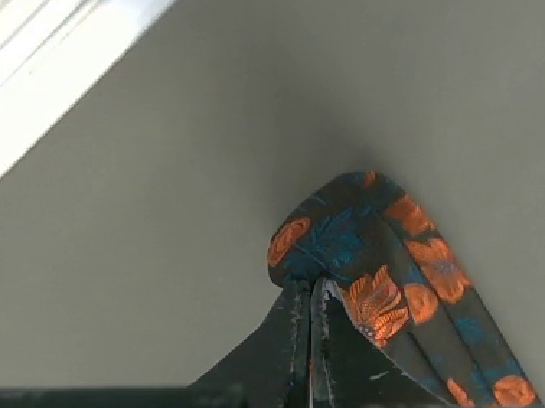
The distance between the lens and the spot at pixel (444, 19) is 26.9 centimeters.
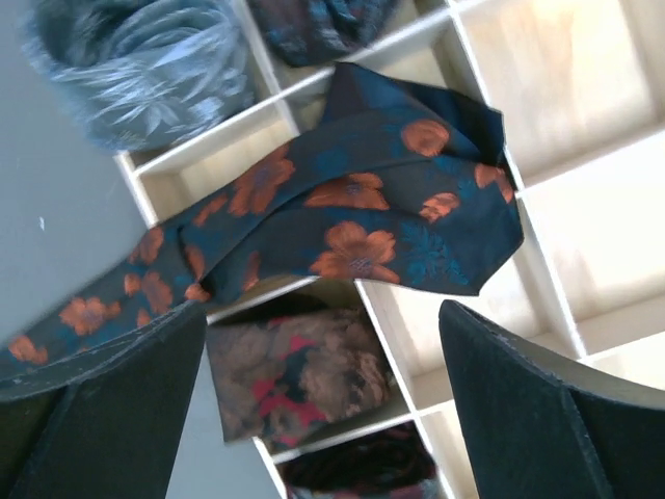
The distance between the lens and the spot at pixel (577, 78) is 25.8 centimeters.
